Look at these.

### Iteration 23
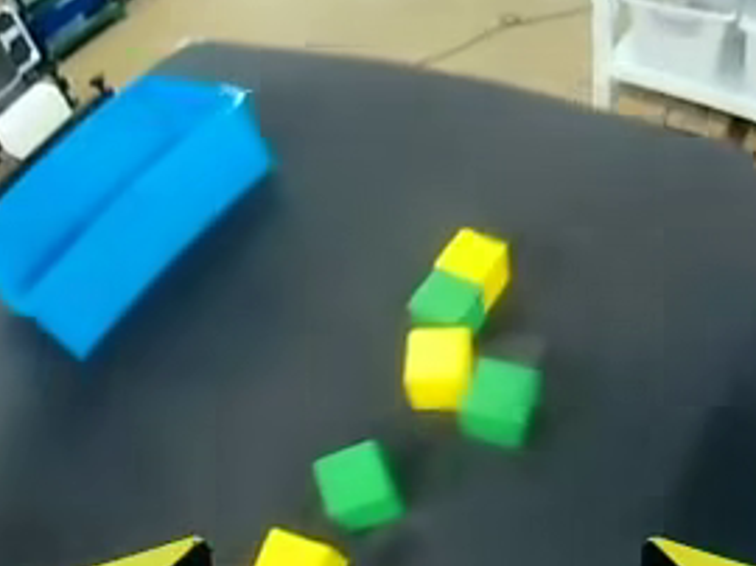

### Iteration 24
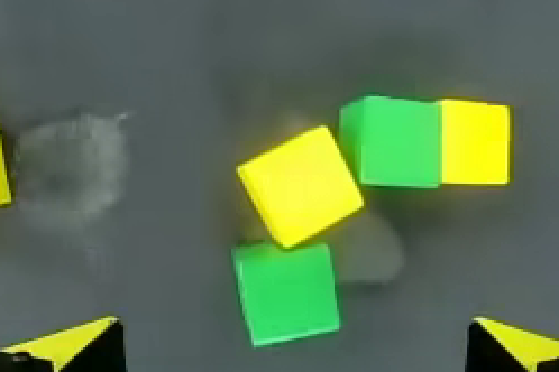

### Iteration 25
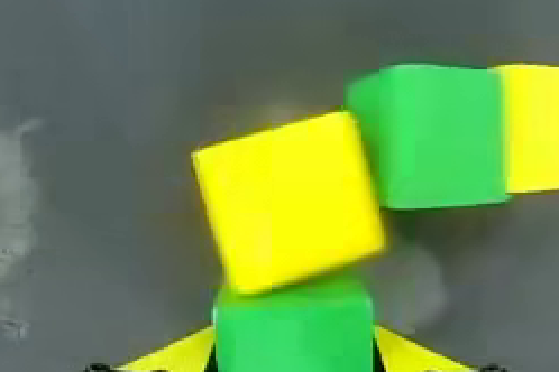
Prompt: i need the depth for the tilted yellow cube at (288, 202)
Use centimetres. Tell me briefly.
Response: It's 8.8 centimeters away.

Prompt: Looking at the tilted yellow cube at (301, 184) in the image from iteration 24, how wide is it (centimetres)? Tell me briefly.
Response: Somewhere near 3.2 centimeters.

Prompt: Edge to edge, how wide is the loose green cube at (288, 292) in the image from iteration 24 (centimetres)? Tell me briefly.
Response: My estimate is 3.0 centimeters.

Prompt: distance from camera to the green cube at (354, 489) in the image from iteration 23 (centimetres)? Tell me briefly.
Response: Estimated at 25.7 centimeters.

